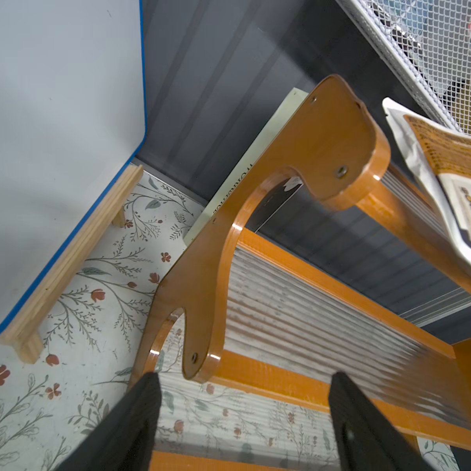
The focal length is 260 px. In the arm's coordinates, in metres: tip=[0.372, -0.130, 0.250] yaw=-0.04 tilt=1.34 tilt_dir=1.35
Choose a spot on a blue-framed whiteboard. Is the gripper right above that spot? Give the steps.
Blue-framed whiteboard: pixel (6, 128)
Spot straight below the gripper: (75, 468)
Offset right in the picture ≈ -0.134 m
Offset up in the picture ≈ 0.122 m
Picture right, in the arm's axes = (cos(yaw), sin(yaw)) = (cos(-0.04), sin(-0.04)) = (0.999, -0.040)
Picture up, in the arm's axes = (-sin(yaw), cos(yaw)) = (0.040, 0.999)
Move = offset right · picture right + offset up · picture up = -0.134 · (0.999, -0.040) + 0.122 · (0.040, 0.999) = (-0.129, 0.127) m
Target = tip + move = (0.372, -0.130) + (-0.129, 0.127) = (0.243, -0.003) m
Distance to move = √((-0.129)² + 0.127²) = 0.181 m
Lined up (within 0.02 m)? 0.181 ≥ 0.02, so no
